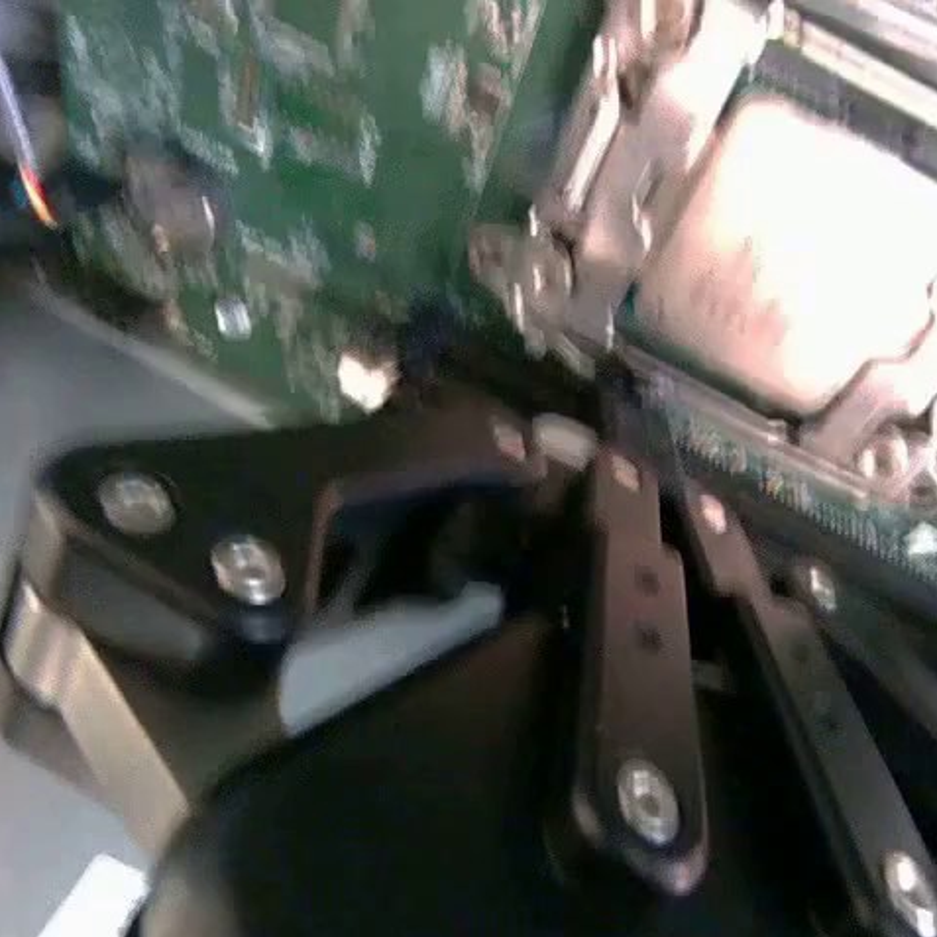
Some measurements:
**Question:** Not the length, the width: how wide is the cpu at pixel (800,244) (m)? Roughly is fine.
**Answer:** Around 0.04 metres.

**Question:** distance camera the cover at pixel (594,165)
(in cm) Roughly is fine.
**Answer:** Around 13 centimetres.

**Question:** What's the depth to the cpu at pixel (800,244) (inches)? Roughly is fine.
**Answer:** Around 5 inches.

